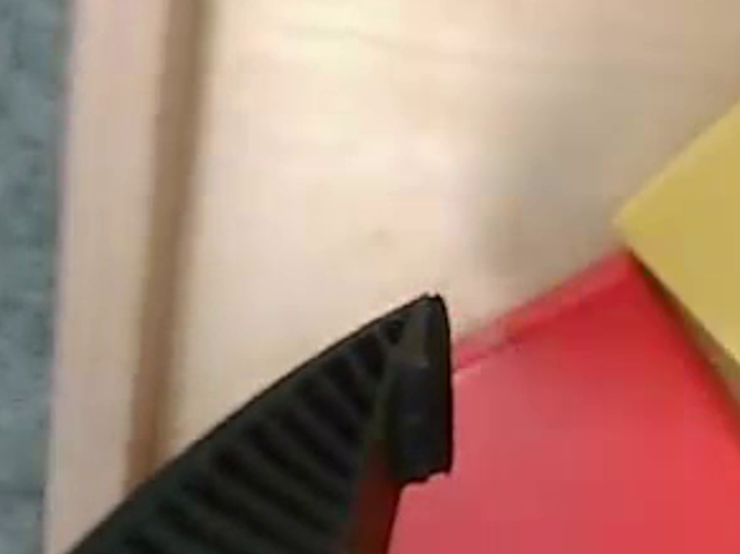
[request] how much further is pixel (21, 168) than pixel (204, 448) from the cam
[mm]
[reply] 50
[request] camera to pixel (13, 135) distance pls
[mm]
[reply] 152
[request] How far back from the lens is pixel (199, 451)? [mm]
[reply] 104
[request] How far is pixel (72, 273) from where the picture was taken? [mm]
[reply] 142
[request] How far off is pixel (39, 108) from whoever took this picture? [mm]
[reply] 150
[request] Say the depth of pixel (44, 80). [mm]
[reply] 148
